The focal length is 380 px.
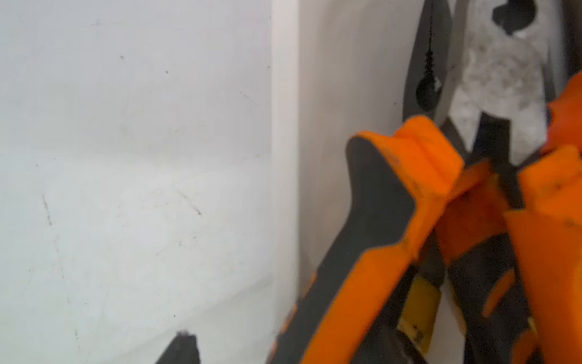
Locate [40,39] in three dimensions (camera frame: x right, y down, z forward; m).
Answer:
(-0.106, -0.057, 0.151)

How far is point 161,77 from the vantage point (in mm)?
146

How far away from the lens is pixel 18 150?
159mm

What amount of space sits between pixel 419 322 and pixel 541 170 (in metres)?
0.065

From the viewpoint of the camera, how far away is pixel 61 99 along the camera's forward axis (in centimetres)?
15.3

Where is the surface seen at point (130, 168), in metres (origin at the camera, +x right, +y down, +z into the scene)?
(-0.066, -0.006, 0.153)

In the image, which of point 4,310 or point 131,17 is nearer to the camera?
point 131,17

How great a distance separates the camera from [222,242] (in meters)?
0.153

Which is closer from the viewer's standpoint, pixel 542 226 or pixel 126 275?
pixel 542 226

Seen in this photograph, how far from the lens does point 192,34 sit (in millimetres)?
142

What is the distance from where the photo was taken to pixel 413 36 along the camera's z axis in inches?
5.14

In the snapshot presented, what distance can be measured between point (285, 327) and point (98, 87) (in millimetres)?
125

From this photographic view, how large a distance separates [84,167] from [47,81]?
3.8 centimetres

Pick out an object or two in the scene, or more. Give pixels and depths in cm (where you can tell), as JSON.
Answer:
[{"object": "orange-and-black handle", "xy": [336, 320]}, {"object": "pliers", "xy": [499, 74], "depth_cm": 7.8}]

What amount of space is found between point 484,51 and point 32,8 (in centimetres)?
17.1

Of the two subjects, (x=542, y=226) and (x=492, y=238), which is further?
(x=492, y=238)

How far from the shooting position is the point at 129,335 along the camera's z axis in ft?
0.538

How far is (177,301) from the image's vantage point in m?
0.159
